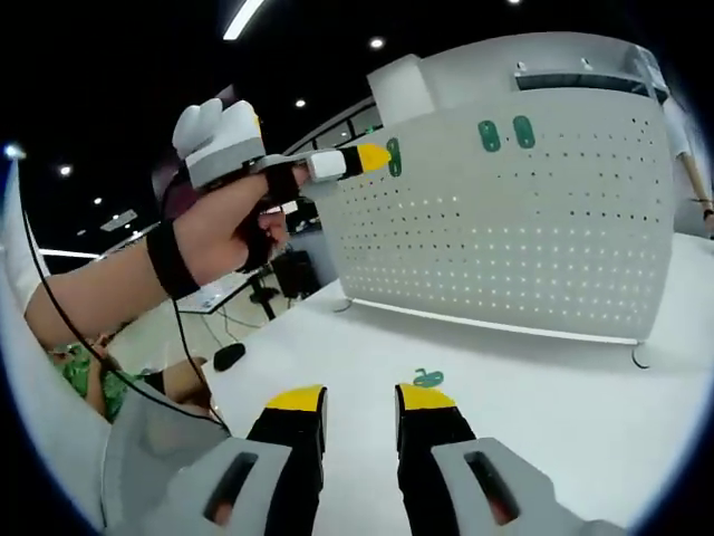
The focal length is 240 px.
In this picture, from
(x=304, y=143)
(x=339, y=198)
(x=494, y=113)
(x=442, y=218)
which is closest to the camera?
(x=494, y=113)

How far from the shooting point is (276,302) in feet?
9.95

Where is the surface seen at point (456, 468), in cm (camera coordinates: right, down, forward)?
(2.6, 5.2, 4.4)

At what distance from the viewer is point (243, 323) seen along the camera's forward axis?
8.399 ft

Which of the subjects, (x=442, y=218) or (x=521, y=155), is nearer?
(x=521, y=155)

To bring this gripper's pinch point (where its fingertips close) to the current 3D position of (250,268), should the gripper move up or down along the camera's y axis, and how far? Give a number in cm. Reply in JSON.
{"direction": "up", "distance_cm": 6.2}

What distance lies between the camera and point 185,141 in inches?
4.74

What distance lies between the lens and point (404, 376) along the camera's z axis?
33.9 cm

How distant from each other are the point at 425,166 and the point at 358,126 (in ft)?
12.76

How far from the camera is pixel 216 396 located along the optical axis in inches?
14.80

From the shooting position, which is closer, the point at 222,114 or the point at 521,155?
the point at 222,114

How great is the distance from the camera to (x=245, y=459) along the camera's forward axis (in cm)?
4.6

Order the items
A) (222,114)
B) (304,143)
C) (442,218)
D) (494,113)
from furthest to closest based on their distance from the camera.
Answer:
1. (304,143)
2. (442,218)
3. (494,113)
4. (222,114)

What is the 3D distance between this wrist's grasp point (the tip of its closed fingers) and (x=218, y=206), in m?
0.15

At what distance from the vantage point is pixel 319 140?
408.0 centimetres

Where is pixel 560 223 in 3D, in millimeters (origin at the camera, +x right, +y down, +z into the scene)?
(267, -70, 226)

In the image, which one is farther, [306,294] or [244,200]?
[306,294]

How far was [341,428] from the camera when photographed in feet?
0.90

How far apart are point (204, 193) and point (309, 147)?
5030mm

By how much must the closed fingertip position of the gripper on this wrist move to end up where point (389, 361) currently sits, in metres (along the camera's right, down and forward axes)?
(0.038, 0.090, 0.255)

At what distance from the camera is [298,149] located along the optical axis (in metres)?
4.55

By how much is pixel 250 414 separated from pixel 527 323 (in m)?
0.50

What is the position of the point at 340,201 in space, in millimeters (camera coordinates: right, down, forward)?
(-44, -162, 495)

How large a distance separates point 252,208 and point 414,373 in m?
0.32

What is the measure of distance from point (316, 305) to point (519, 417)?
585mm

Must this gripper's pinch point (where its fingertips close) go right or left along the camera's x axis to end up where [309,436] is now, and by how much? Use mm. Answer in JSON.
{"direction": "left", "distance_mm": 27}

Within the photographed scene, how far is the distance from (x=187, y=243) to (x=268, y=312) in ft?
3.03
